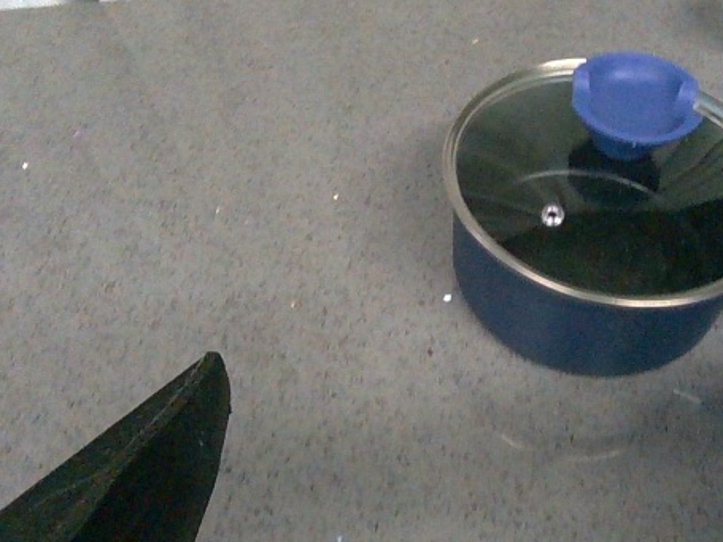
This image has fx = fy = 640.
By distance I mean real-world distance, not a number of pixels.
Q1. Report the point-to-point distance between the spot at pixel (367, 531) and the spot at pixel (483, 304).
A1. 124 millimeters

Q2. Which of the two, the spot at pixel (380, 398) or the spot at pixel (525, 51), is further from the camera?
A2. The spot at pixel (525, 51)

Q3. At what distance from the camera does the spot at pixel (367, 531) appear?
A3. 295 millimeters

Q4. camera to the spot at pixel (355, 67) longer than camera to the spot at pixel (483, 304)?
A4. Yes

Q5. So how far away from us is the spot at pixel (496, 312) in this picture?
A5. 322 millimeters

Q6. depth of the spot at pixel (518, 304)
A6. 297 millimeters

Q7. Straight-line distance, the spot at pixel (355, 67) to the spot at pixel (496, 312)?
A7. 284 millimeters

